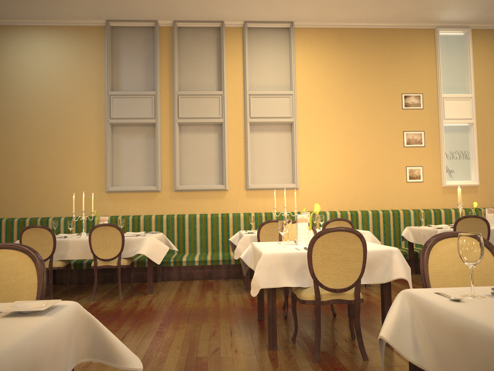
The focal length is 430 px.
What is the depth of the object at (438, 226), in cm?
671.2
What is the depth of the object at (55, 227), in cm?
637.5
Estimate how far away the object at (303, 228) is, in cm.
397.7
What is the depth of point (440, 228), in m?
6.088
